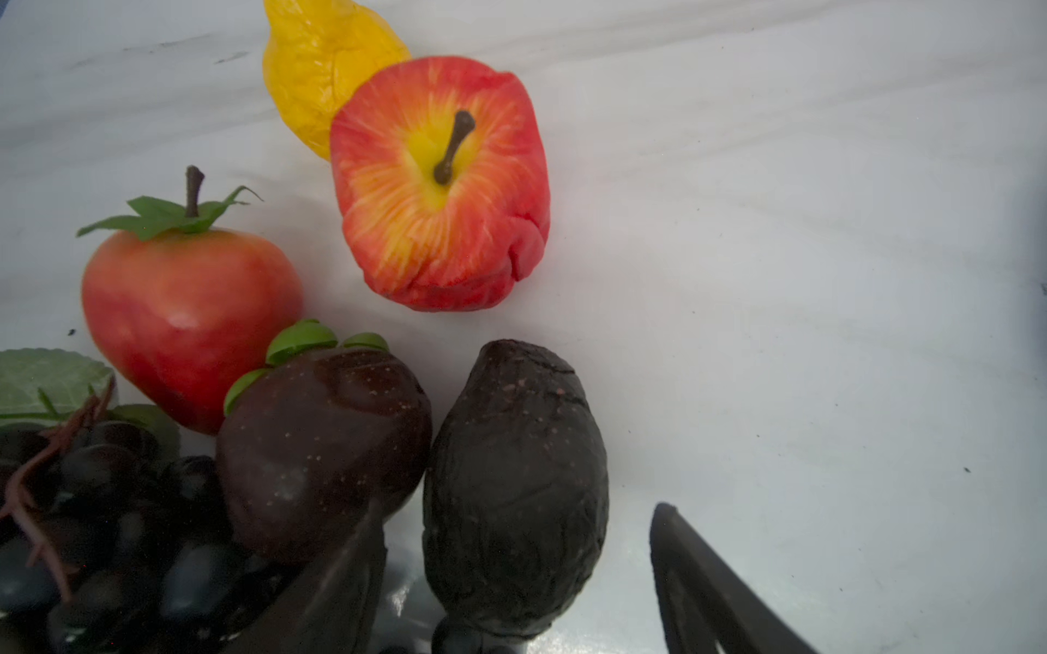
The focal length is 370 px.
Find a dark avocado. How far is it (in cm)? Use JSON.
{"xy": [515, 486], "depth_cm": 9.0}
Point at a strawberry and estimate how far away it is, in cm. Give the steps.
Position in the image: (187, 316)
Edges: (133, 199), (236, 379)
Size in the image = √((236 − 133)² + (379 − 199)²) = 207 px
Physical size ≈ 6.5 cm
Depth = focal length × physical size ÷ size in the image = 370 × 6.5 ÷ 207 = 11.6 cm
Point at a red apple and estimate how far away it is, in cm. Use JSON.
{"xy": [441, 187], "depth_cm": 9.4}
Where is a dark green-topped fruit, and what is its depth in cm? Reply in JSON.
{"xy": [322, 447], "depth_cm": 9.4}
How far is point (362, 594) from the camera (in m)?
0.084
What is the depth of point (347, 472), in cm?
9.5
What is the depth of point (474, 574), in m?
0.088
